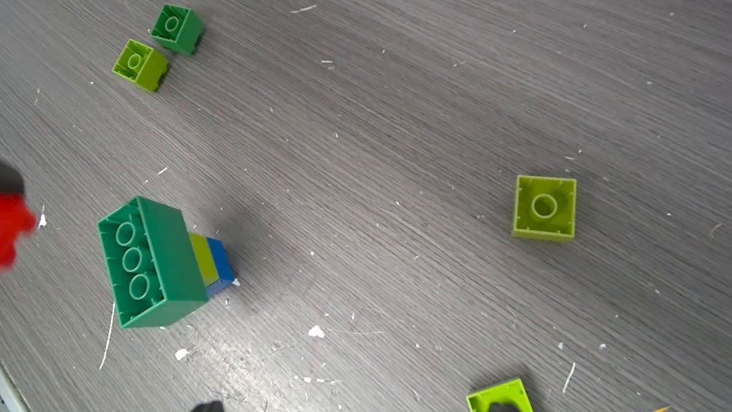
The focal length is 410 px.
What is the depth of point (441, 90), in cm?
29.4
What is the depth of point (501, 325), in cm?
24.6
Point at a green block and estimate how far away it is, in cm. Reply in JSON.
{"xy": [158, 286], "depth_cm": 23.3}
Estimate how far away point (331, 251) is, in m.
0.288
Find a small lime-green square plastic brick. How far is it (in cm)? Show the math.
Position in the image: (548, 198)
Opposite edges: (542, 239), (547, 177)
Size in pixels = sqrt((547 - 542)^2 + (239 - 177)^2) = 62 px
Physical size: about 3.4 cm
Depth = focal length * physical size / size in pixels = 410 * 3.4 / 62 = 22.5 cm
